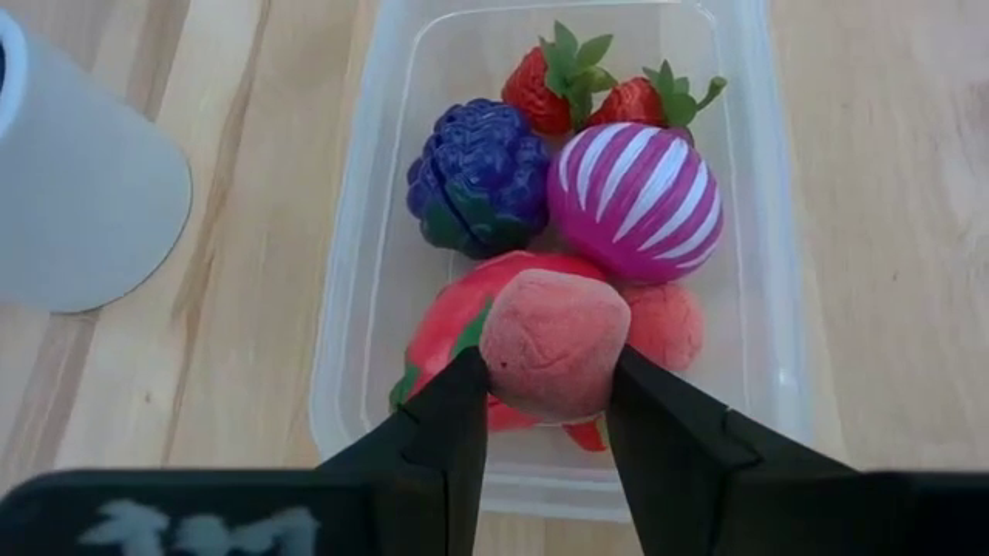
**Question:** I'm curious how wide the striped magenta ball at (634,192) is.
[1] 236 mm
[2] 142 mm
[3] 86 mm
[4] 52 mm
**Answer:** [4] 52 mm

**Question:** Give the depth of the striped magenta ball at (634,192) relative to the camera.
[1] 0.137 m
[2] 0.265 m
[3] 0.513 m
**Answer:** [1] 0.137 m

